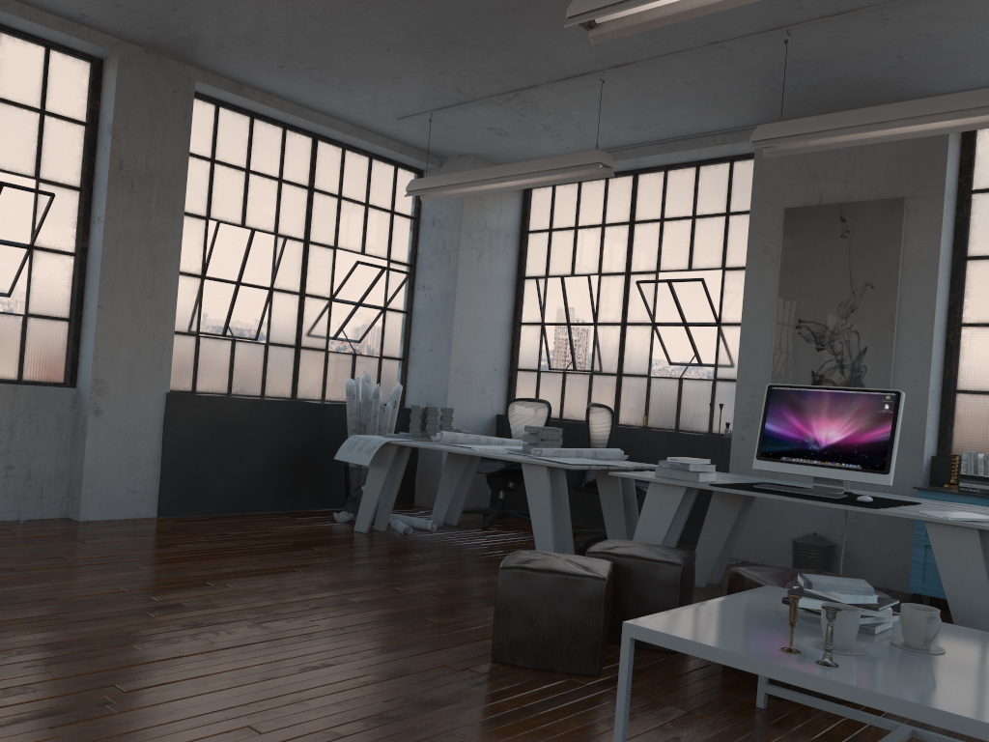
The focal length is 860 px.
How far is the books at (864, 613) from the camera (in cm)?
268.1
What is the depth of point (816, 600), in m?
2.66
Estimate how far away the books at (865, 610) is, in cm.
267.9
